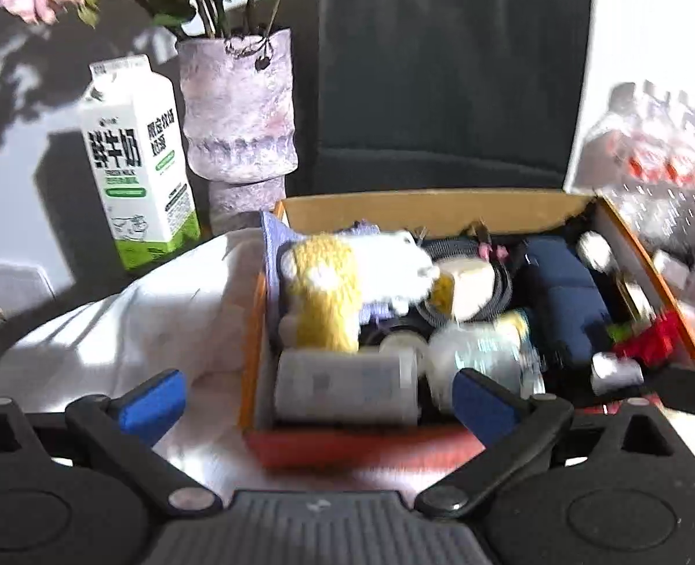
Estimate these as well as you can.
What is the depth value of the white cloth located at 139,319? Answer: About 0.288 metres
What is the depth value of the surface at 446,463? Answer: About 0.255 metres
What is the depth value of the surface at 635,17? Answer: About 0.352 metres
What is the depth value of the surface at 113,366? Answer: About 0.276 metres
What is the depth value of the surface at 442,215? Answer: About 0.390 metres
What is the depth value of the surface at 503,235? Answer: About 0.397 metres
